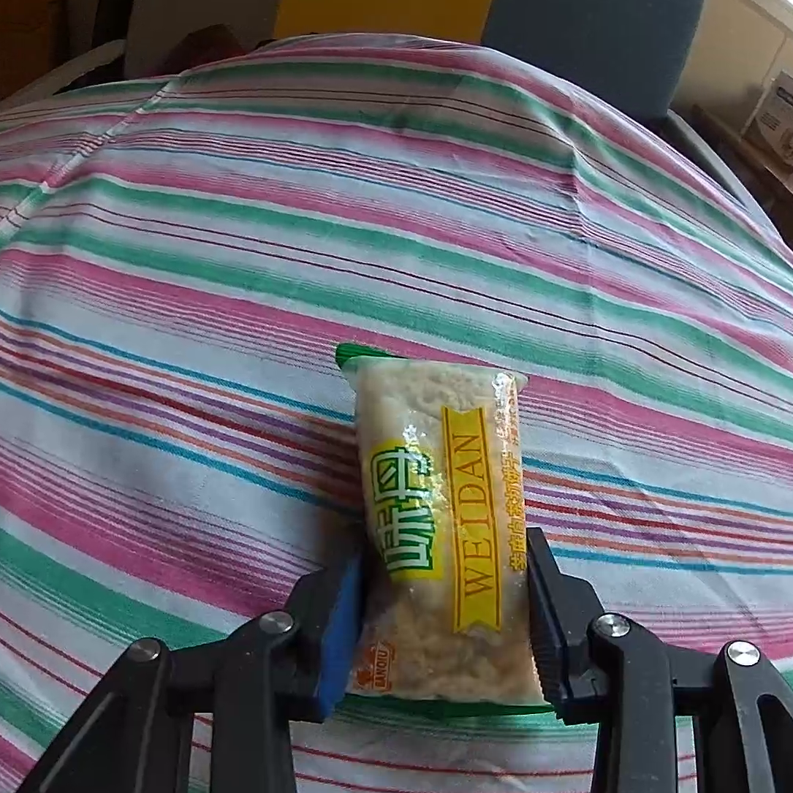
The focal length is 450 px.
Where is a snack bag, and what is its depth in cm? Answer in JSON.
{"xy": [446, 630], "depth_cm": 9.4}
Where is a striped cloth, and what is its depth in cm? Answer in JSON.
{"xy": [122, 449], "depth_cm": 11.6}
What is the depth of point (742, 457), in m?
0.180
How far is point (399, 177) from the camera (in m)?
0.228
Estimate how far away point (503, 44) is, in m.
0.567
